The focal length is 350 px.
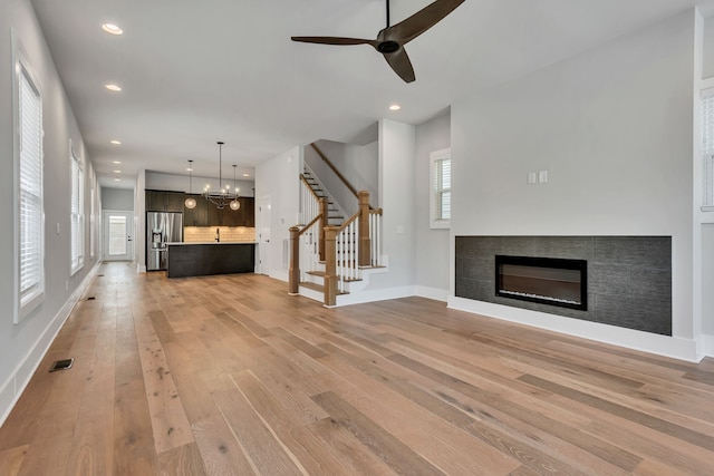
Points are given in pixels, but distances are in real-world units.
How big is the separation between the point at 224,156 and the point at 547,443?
8.37 metres

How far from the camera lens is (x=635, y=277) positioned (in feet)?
10.5

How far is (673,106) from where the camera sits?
3014 millimetres

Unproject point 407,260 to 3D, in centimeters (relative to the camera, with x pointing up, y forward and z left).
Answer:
(-38, 588, -86)

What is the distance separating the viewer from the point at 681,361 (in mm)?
2873

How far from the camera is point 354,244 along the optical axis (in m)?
5.51

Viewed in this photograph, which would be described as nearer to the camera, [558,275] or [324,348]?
[324,348]

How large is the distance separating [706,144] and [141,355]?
5239 millimetres

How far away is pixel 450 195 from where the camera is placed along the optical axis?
523cm

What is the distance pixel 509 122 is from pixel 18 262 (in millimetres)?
4825

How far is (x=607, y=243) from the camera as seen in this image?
3404mm

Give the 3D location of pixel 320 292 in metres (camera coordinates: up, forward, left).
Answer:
(-0.85, 5.43, 0.56)

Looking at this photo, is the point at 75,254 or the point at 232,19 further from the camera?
the point at 75,254

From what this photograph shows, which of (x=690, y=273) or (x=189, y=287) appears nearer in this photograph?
(x=690, y=273)

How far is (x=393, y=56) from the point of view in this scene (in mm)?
2836

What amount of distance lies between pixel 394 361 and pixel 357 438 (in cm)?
111

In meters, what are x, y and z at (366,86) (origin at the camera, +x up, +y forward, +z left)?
(1.91, 4.39, -0.12)

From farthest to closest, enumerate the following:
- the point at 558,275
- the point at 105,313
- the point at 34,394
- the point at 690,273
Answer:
1. the point at 105,313
2. the point at 558,275
3. the point at 690,273
4. the point at 34,394

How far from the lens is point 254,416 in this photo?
198 centimetres

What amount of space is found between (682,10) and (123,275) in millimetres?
10875

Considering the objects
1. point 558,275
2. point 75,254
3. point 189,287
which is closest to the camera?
point 558,275

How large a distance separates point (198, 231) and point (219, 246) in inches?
114

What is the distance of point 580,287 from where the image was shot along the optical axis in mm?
3598
